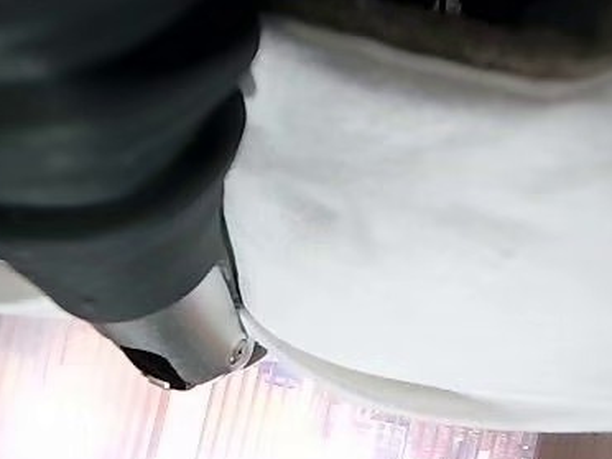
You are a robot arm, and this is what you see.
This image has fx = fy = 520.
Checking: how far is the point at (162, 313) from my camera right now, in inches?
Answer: Around 4.3 inches.
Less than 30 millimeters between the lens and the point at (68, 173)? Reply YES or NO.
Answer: NO
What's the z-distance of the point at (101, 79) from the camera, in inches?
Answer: Approximately 2.6 inches.
